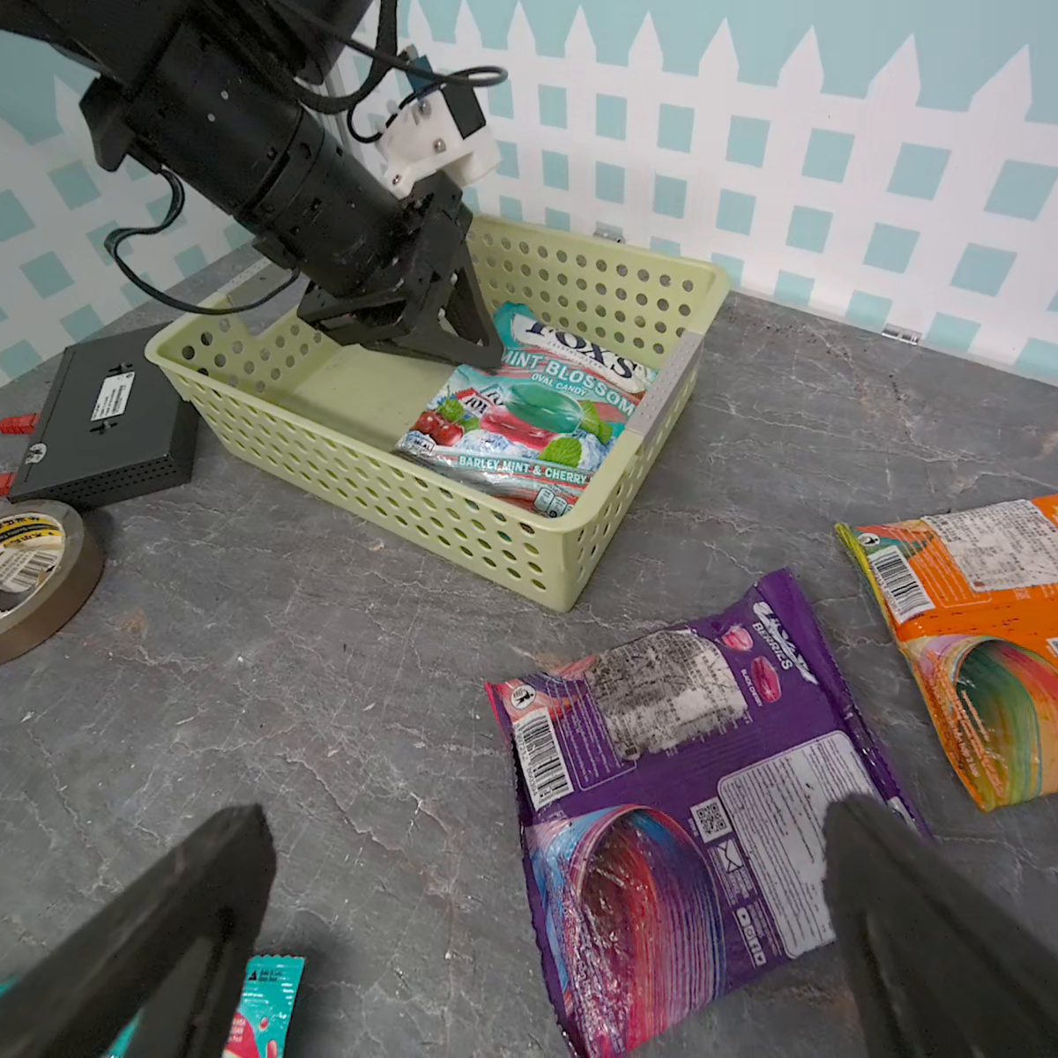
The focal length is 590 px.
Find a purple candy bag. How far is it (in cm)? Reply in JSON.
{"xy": [689, 743], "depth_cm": 24.8}
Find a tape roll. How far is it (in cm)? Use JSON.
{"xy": [31, 611], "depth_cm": 32.3}
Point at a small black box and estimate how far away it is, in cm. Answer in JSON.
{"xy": [119, 428], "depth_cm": 40.5}
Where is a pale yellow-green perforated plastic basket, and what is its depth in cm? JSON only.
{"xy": [284, 368], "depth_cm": 43.2}
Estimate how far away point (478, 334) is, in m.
0.366
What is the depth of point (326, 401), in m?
0.441
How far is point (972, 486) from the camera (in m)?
0.352
